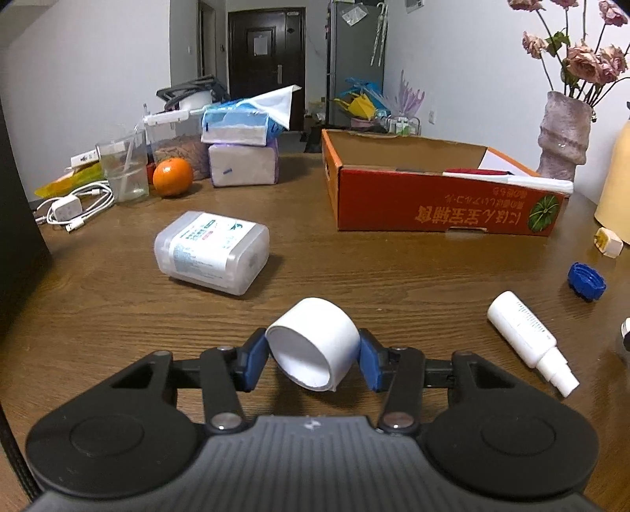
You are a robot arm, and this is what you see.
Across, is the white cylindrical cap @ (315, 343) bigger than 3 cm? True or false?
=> True
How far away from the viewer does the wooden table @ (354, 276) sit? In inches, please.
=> 10.0
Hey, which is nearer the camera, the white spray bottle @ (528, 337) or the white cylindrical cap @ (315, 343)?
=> white cylindrical cap
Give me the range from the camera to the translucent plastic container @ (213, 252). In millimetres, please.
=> 211
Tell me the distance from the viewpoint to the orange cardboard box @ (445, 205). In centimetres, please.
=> 29.7
